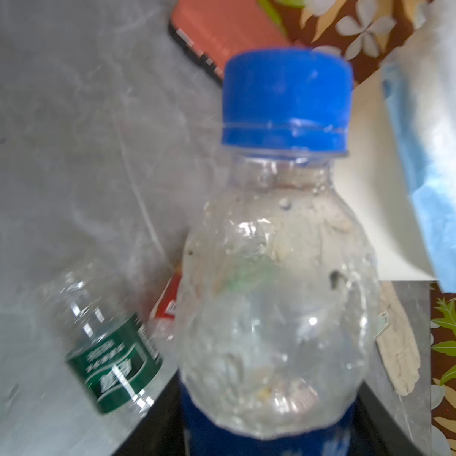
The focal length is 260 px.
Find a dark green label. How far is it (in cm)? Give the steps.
Position in the image: (118, 366)
Edge pixels: (102, 339), (138, 395)
Apparent span = sqrt((138 - 102)^2 + (395 - 339)^2) = 67 px
True span ≈ 5.5 cm
Distance = focal length * true span / apparent span = 260 * 5.5 / 67 = 21.3 cm
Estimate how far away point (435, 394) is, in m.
0.729
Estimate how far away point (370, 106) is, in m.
0.230
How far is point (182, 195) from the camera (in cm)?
35.2
